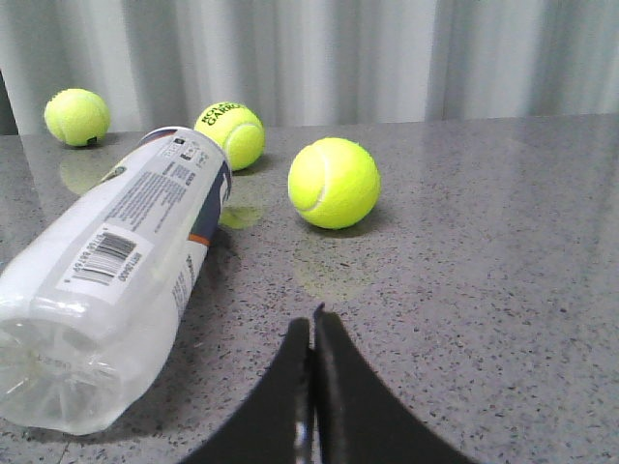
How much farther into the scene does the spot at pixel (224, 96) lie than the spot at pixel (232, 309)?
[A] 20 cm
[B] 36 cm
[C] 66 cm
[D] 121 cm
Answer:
B
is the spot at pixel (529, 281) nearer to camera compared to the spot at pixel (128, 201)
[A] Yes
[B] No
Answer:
B
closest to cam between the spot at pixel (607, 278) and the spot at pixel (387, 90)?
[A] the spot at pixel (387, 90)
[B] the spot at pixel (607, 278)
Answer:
B
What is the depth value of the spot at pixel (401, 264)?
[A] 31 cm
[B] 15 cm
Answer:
A
